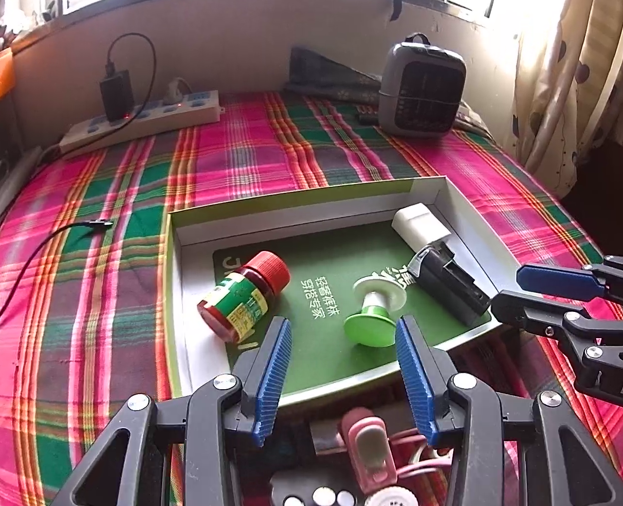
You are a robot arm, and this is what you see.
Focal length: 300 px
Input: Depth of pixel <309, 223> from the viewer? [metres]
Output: 0.241 m
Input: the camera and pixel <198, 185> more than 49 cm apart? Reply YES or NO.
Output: NO
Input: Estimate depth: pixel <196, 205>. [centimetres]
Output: 25.8 cm
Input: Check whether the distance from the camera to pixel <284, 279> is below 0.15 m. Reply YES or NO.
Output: NO
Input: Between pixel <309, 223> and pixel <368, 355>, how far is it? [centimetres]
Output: 11.6 cm
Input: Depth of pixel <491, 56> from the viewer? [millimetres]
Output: 474 mm
